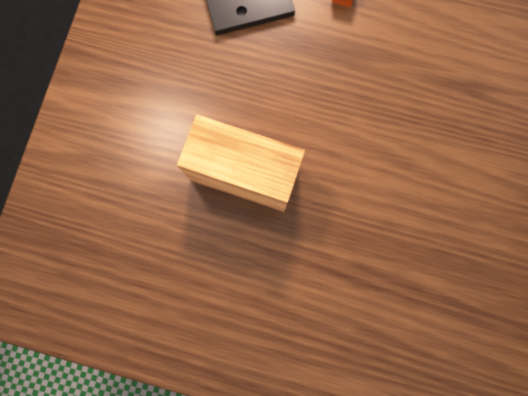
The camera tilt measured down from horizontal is 81°.
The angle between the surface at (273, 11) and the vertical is 89°.
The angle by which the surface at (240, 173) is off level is 0°.
